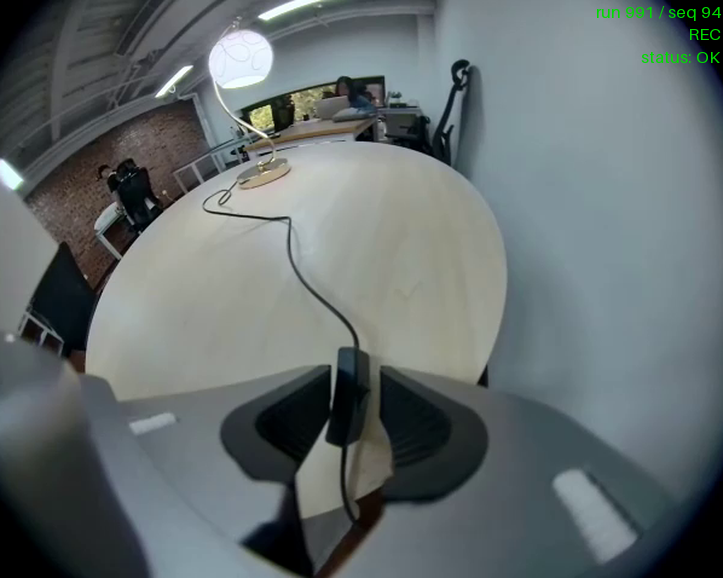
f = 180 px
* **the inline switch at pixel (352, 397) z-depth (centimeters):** 10.0
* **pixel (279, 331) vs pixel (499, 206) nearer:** pixel (279, 331)
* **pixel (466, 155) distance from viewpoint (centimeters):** 99.8
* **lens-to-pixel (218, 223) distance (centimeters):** 29.0
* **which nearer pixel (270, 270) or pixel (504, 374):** pixel (270, 270)
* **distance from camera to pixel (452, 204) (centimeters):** 24.6
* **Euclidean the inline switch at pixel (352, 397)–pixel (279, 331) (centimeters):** 8.7
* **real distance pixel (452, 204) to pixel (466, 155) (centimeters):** 123.9
